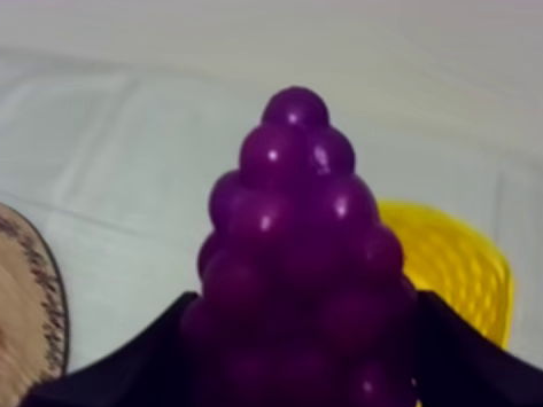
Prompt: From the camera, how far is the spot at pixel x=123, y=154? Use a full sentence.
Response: From where the picture was taken, the spot at pixel x=123, y=154 is about 46.4cm away.

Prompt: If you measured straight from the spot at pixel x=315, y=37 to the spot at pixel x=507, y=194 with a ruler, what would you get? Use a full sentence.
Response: The direct distance between the spot at pixel x=315, y=37 and the spot at pixel x=507, y=194 works out to 26.8cm.

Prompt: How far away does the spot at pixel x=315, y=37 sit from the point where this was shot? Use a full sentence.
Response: Along the camera's viewing axis, the spot at pixel x=315, y=37 is 42.0cm out.

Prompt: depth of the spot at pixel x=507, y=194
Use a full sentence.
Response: Measured from the camera, the spot at pixel x=507, y=194 is 44.3cm away.

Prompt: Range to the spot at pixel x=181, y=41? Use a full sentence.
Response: Looking through the camera, the spot at pixel x=181, y=41 is about 47.0cm away.

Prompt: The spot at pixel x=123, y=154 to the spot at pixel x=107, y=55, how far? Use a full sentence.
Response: The direct distance between the spot at pixel x=123, y=154 and the spot at pixel x=107, y=55 works out to 14.4cm.

